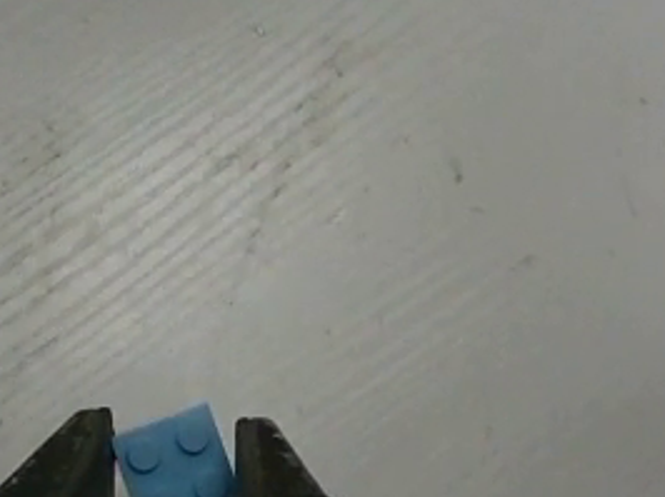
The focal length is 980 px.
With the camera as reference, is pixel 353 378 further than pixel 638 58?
No

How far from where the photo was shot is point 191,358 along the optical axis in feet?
0.634

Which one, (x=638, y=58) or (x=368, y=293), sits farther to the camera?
(x=638, y=58)

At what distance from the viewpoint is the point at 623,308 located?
0.713ft

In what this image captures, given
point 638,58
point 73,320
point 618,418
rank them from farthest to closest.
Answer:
point 638,58 → point 618,418 → point 73,320

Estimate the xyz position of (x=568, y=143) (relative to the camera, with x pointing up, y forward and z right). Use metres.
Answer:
(0.023, 0.225, 0.051)

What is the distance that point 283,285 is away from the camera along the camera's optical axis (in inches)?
7.93

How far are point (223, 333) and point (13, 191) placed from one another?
2.02 inches

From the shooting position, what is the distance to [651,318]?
218 mm

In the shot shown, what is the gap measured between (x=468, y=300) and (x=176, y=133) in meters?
0.071

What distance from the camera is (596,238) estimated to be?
8.67 inches

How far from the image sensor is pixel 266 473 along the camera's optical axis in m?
0.115

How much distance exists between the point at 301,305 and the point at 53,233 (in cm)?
5.2

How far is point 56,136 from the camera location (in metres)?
0.199

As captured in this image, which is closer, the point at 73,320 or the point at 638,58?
the point at 73,320

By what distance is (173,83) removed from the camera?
208 mm

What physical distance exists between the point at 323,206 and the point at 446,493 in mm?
64

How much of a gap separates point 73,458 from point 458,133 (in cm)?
12.7

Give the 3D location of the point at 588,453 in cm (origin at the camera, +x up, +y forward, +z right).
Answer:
(-4.3, 20.7, 5.3)

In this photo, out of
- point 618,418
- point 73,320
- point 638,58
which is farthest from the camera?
point 638,58

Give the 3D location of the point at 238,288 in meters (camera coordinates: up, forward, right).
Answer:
(-0.008, 0.199, -0.019)

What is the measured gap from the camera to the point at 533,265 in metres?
0.215

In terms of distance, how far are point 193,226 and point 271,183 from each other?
0.019 metres
